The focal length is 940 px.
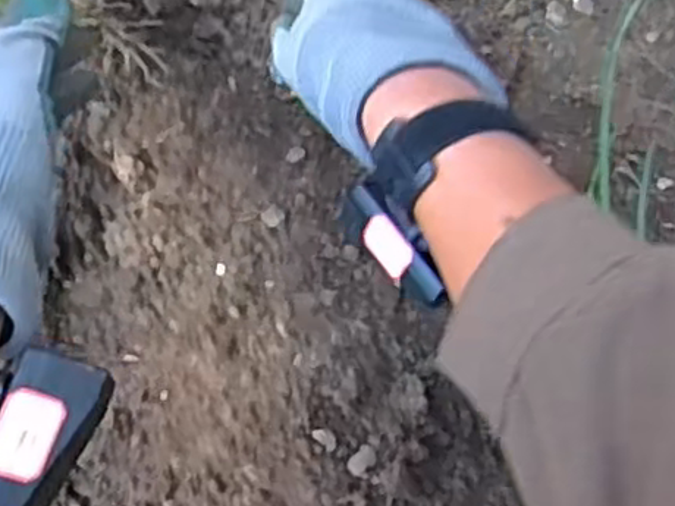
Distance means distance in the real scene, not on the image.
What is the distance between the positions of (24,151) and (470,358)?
0.190 metres

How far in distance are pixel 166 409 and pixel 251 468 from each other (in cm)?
6.1

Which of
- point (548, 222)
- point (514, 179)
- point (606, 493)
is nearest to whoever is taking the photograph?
point (606, 493)

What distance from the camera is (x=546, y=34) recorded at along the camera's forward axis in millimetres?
544

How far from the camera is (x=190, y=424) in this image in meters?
0.568

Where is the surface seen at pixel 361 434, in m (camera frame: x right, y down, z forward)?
(0.015, 0.102, 0.539)

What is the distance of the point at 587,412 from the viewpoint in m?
0.303

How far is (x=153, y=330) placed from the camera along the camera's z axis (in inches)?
22.42

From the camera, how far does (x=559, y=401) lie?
308 mm

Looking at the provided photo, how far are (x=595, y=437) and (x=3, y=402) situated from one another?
203 millimetres

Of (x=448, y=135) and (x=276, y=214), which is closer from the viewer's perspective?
(x=448, y=135)

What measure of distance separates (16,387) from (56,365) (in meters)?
0.015

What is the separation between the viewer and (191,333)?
0.558m

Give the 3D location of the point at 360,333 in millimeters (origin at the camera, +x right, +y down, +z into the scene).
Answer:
(14, 45, 534)

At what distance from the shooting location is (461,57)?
16.59 inches

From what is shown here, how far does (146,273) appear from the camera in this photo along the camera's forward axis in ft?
1.870

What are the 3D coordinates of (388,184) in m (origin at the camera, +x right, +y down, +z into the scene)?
(0.023, -0.030, 0.406)

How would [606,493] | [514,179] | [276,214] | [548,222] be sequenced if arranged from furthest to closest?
[276,214], [514,179], [548,222], [606,493]

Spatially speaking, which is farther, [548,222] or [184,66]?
[184,66]

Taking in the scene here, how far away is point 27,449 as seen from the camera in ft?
1.127

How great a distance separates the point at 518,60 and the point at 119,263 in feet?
0.856

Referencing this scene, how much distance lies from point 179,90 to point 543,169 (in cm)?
24.8
